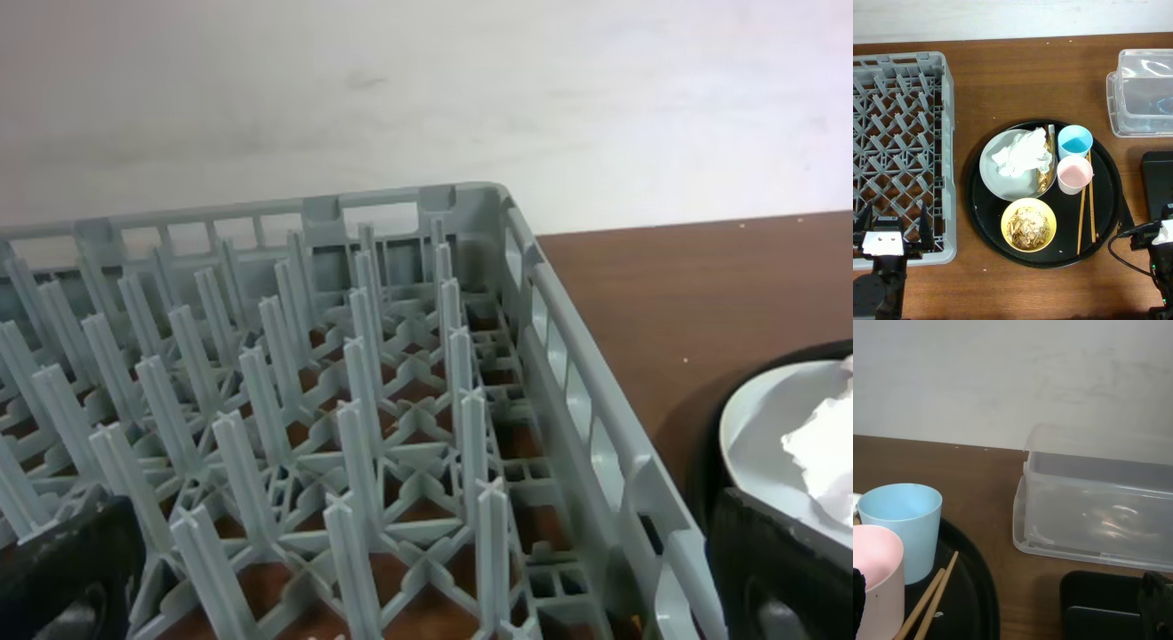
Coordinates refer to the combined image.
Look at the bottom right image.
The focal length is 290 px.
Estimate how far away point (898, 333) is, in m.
0.551
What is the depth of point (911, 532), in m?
0.263
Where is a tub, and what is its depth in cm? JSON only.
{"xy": [1144, 506], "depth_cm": 29.9}
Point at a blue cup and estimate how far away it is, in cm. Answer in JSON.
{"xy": [900, 529], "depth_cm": 25.3}
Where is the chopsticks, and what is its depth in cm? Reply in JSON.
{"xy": [937, 597], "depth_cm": 28.6}
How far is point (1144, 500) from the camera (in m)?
0.295
